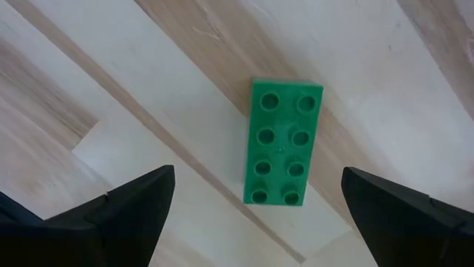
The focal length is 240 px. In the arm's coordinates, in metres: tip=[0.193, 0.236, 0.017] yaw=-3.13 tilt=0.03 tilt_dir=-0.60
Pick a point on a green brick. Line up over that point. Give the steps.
Green brick: at (282, 142)
Going straight down, the gripper lands at: (259, 167)
Error right in the picture ~ 0.011 m
Error up in the picture ~ 0.012 m
Picture right, in the arm's axes = (cos(yaw), sin(yaw)) = (cos(-3.13), sin(-3.13)) = (-1.000, -0.012)
Picture up, in the arm's axes = (-sin(yaw), cos(yaw)) = (0.012, -1.000)
Move = error right * picture right + error up * picture up = 0.011 * (-1.000, -0.012) + 0.012 * (0.012, -1.000) = (-0.011, -0.012) m
New position = tip + move = (0.193, 0.236) + (-0.011, -0.012) = (0.182, 0.224) m
Distance to move = sqrt((-0.011)**2 + (-0.012)**2) = 0.016 m
Lined up already (within 0.02 m)? 0.016 < 0.02, so yes
